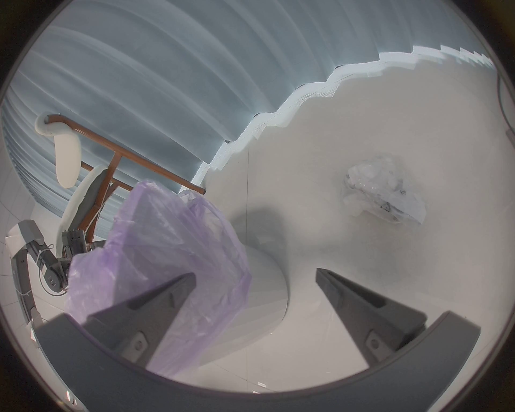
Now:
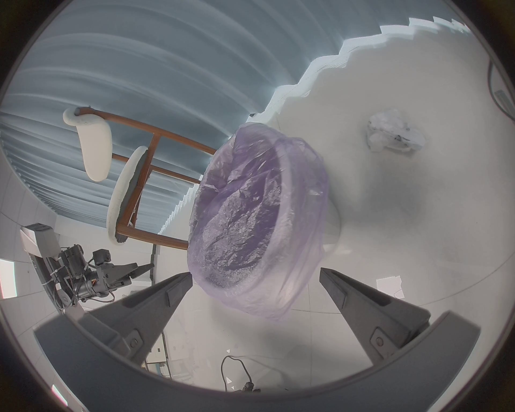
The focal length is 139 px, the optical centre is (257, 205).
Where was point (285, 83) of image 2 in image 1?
[264, 110]
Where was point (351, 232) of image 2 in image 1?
[300, 315]
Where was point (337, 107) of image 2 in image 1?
[313, 146]
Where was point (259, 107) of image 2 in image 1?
[231, 134]
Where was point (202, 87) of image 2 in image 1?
[176, 106]
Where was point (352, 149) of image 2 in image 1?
[321, 205]
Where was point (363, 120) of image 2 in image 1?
[341, 166]
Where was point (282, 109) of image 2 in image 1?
[256, 139]
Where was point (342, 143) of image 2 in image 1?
[310, 194]
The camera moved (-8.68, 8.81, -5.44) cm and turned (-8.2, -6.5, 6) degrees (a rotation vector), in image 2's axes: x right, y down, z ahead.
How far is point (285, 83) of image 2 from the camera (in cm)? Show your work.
Match in image 1: (264, 110)
Lens distortion: too large to triangulate
Depth ≈ 47.4 cm
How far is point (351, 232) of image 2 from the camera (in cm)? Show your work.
Match in image 1: (300, 315)
Lens distortion: too large to triangulate
Depth ≈ 25.4 cm
